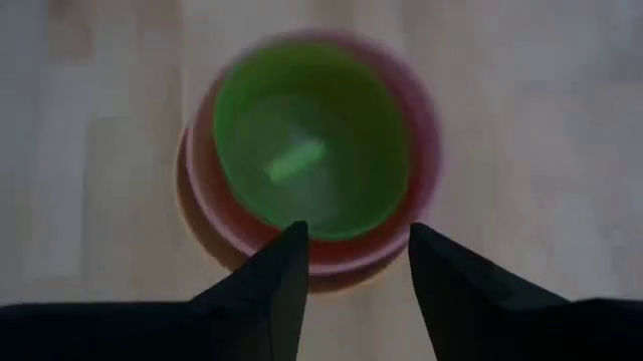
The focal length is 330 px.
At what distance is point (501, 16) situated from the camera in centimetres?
34.1

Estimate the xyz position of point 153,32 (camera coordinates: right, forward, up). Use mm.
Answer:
(-175, 333, 154)

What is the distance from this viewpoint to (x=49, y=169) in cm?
29.5

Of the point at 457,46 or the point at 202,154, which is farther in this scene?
the point at 457,46

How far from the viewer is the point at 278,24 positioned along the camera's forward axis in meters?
0.34

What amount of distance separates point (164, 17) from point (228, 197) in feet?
0.83

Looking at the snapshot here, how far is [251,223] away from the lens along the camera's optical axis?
0.634 feet

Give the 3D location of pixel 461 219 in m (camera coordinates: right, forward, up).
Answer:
(0.121, 0.285, -0.032)

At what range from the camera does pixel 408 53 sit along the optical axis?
1.076 feet

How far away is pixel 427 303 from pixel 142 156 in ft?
0.95

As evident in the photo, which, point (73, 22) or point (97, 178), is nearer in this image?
point (97, 178)

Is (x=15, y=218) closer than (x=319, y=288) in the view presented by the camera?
No

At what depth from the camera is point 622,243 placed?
0.28 meters

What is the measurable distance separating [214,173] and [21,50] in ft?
0.97

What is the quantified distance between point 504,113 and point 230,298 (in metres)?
0.33

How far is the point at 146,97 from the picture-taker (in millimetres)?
314

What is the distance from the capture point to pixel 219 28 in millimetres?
334
